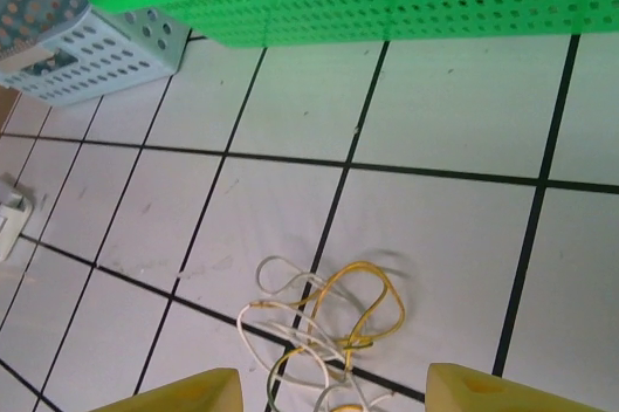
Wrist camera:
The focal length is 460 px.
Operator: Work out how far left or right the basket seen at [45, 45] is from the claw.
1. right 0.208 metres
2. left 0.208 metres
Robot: 2.
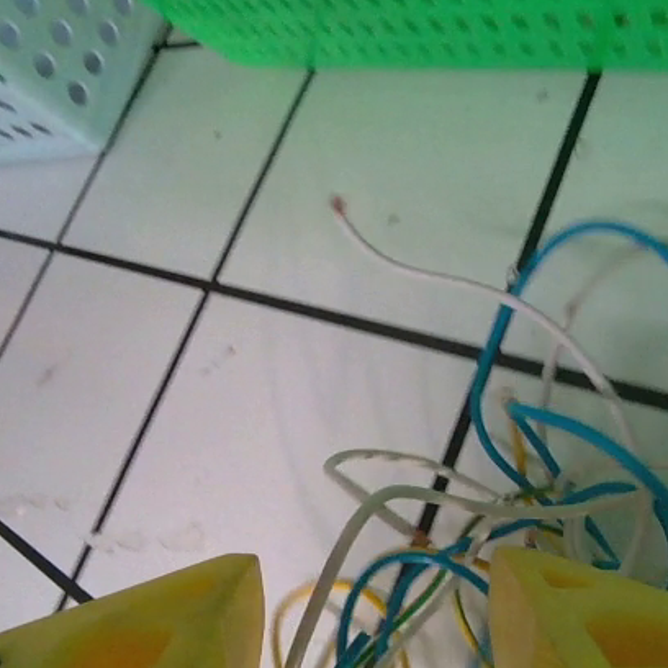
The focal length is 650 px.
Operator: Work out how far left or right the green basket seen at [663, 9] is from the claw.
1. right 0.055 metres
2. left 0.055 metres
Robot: 1.
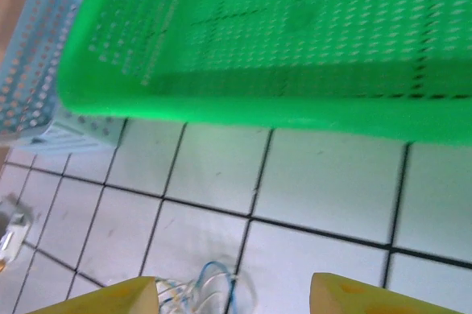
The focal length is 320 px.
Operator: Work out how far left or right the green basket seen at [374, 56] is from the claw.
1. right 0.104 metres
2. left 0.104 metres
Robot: 1.
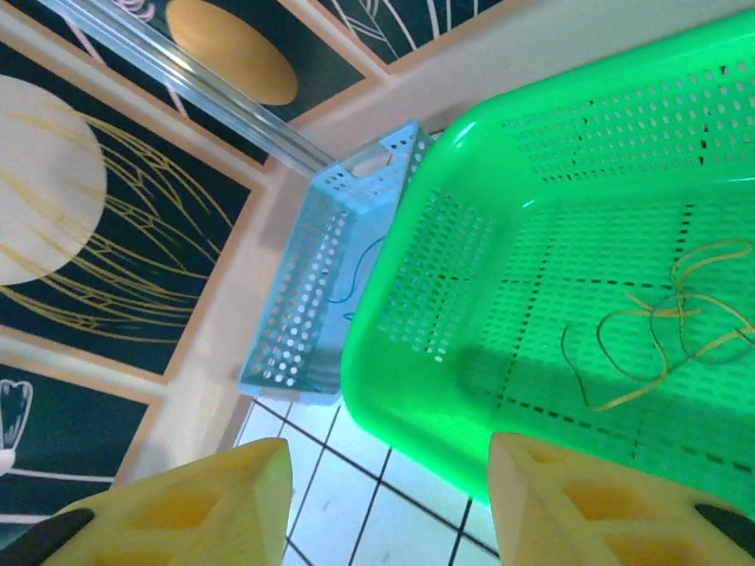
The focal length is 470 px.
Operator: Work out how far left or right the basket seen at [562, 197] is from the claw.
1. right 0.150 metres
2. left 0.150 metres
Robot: 1.
